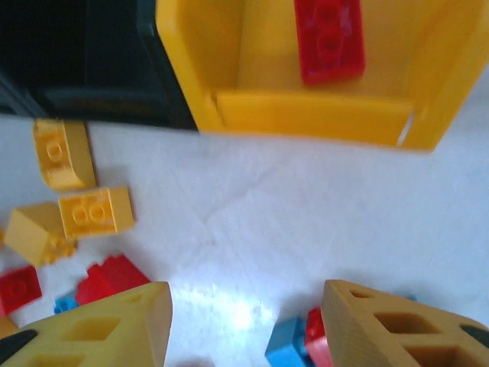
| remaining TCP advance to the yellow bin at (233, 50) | 4.9 in |
